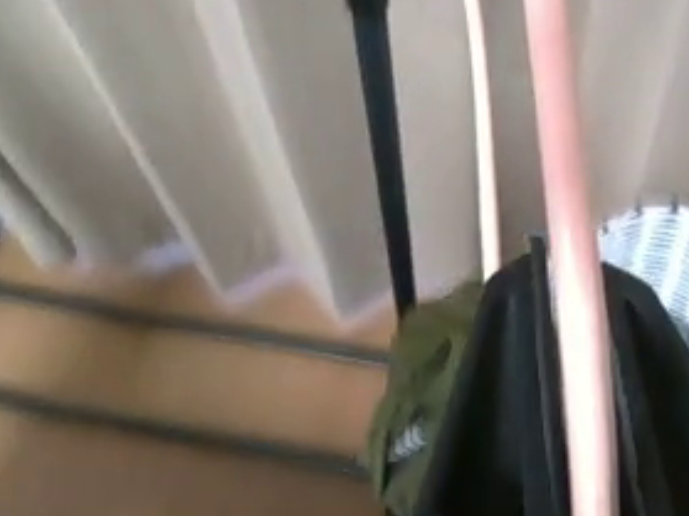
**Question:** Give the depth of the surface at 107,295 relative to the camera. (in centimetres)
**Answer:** 124.7cm

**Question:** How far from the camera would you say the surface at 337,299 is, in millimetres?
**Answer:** 1153mm

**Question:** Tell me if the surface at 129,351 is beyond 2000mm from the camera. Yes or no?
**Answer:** no

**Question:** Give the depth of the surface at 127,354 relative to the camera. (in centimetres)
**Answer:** 120.2cm

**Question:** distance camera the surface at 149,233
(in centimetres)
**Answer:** 123.1cm

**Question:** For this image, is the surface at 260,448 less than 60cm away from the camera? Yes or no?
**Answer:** no

